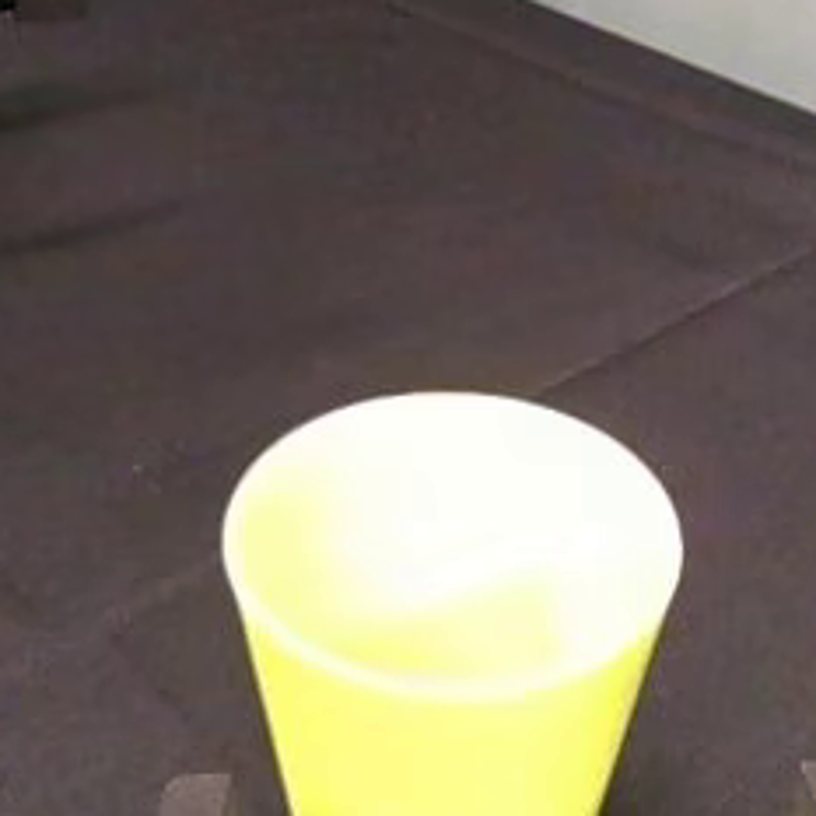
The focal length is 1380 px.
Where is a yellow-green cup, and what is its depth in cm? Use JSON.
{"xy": [450, 562], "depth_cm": 22.3}
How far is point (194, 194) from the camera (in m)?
0.452
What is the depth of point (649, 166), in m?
0.475
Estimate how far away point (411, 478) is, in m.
0.217
